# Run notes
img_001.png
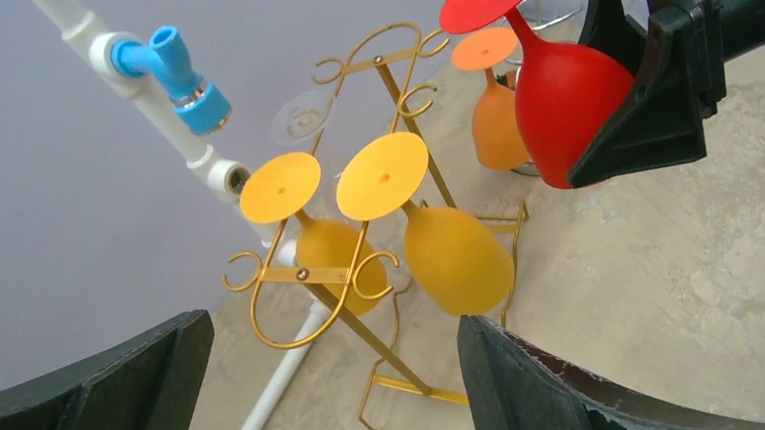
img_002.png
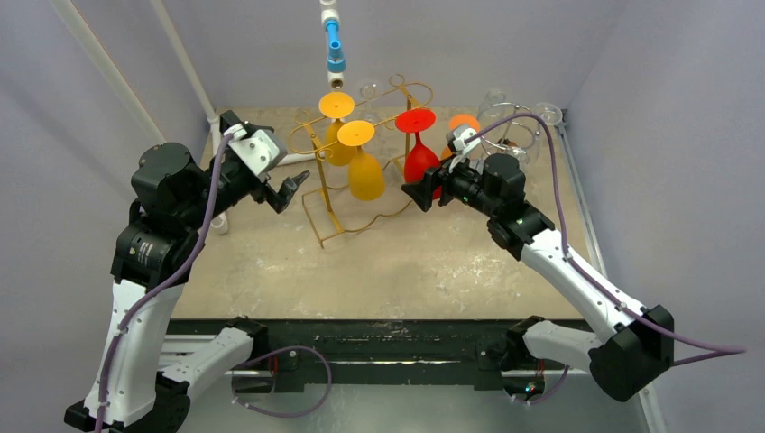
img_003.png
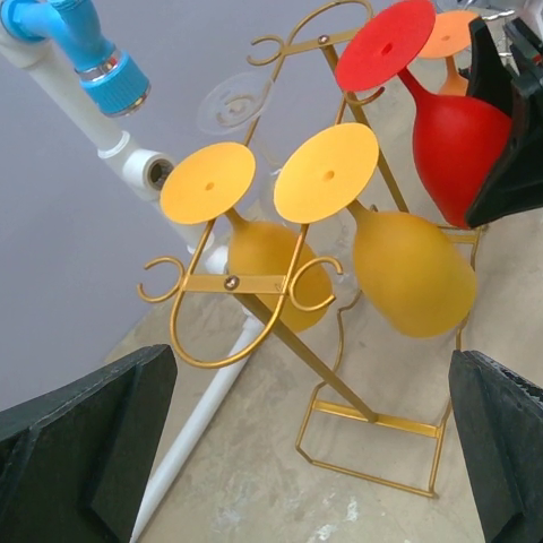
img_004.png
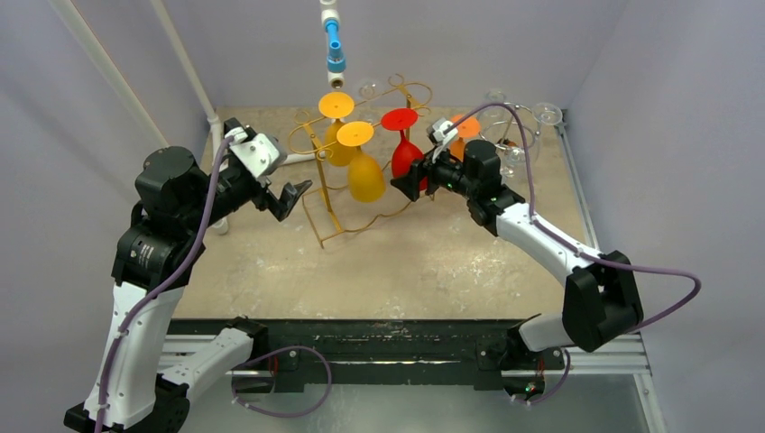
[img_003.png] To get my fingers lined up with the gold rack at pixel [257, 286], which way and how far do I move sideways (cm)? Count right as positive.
-4
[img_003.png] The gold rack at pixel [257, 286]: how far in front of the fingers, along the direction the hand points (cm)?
11
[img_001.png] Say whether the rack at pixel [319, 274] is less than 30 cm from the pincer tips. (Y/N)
Y
